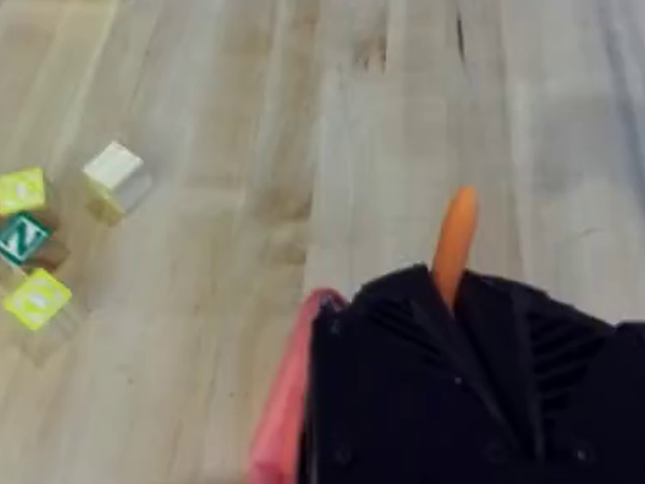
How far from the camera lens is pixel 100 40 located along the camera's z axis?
50.6 centimetres

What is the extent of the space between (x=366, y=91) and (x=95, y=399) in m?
0.288

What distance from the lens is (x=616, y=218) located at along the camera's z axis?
1.373ft

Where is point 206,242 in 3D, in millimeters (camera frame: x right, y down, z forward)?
(-77, 1, 413)

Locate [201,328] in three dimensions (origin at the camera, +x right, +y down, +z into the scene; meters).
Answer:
(-0.075, 0.053, 0.383)

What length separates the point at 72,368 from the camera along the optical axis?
37.2cm

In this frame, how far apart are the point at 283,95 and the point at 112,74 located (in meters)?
0.139

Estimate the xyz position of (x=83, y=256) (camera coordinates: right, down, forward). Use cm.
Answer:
(-15.9, 1.0, 40.9)

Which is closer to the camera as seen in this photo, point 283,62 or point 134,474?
point 134,474

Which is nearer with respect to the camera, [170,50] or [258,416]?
[258,416]

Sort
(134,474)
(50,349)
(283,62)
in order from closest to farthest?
(134,474) < (50,349) < (283,62)

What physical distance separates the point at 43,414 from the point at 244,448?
0.394ft

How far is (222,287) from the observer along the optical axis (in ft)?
1.300

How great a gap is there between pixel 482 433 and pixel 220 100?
1.284 feet

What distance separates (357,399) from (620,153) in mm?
378

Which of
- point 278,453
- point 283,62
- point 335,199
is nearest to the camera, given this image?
point 278,453

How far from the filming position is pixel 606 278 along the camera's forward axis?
15.64 inches

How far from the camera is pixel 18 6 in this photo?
0.529m

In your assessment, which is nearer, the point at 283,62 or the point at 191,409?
the point at 191,409

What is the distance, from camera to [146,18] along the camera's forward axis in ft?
1.701

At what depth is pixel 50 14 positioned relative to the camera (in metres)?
0.522

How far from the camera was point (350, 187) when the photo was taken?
0.433 m

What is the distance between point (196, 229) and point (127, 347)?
0.296ft
